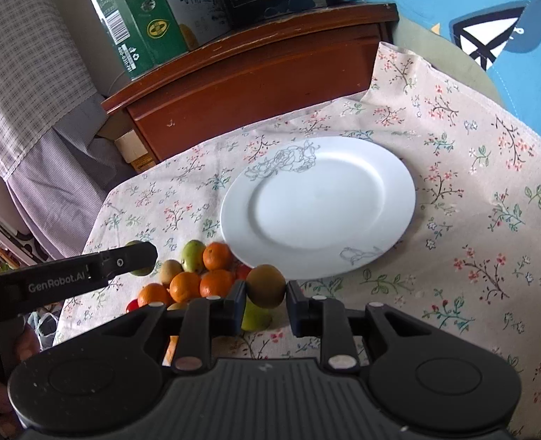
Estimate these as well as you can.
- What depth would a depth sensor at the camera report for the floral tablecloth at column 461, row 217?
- 19.3 centimeters
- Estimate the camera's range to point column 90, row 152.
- 48.6 centimeters
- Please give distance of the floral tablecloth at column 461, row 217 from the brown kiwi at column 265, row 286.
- 19.0 centimeters
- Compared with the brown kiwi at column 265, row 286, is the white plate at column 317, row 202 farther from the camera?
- yes
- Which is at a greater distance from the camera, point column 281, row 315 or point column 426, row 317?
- point column 281, row 315
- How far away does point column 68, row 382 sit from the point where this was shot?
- 3.8 centimeters
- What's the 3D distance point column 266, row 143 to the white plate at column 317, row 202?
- 14.7 centimeters
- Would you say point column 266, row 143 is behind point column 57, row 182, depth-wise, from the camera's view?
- no
